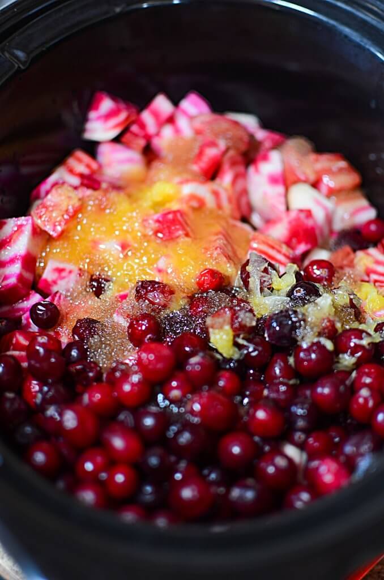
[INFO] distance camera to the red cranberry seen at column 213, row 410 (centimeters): 34
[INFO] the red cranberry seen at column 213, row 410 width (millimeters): 17
